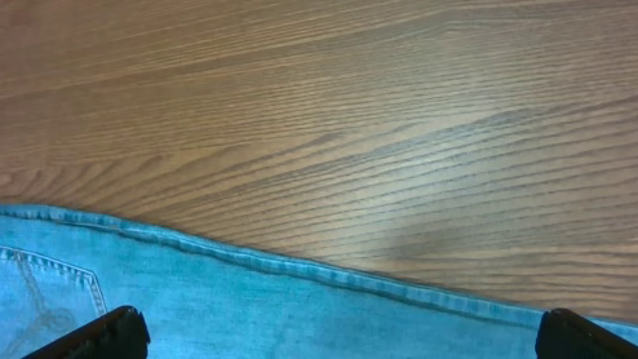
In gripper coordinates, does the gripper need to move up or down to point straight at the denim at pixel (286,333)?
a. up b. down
b

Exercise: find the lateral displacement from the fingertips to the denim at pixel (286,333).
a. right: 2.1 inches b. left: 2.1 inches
b

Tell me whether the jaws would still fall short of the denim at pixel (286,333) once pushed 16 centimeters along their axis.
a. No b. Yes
b

